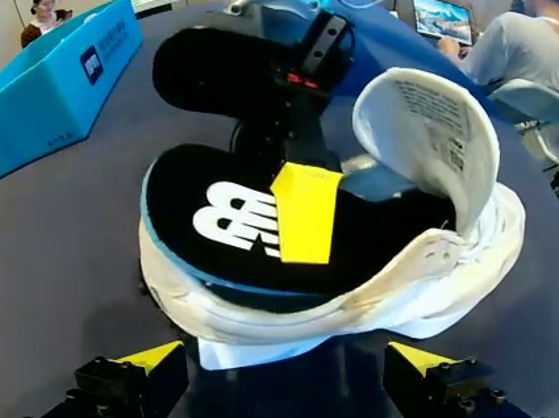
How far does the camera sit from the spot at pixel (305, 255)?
10.8 cm
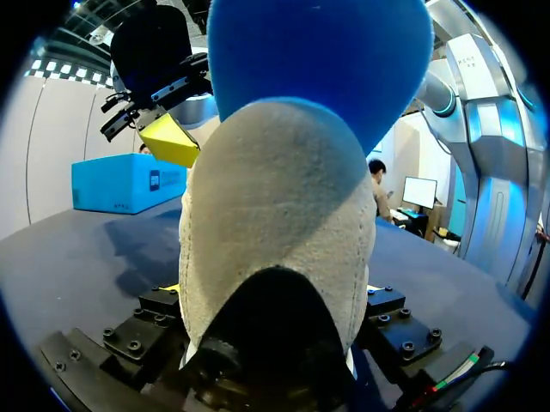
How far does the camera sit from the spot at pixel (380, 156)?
198.5 cm
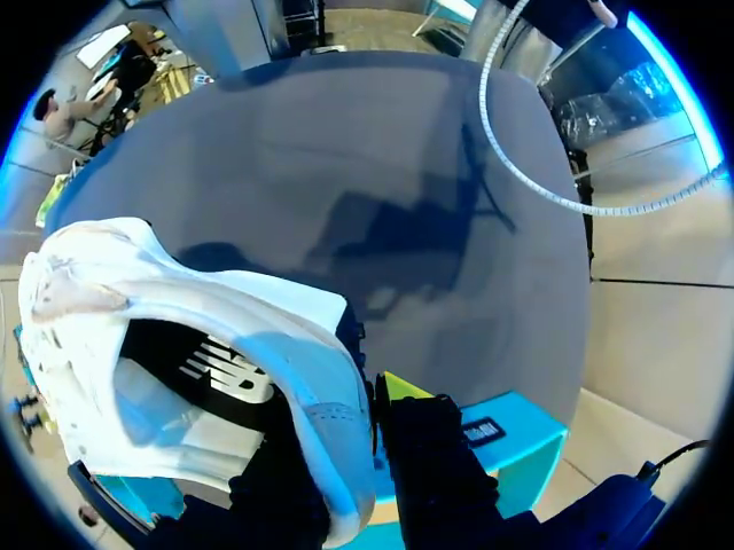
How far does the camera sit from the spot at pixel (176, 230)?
28.5 cm
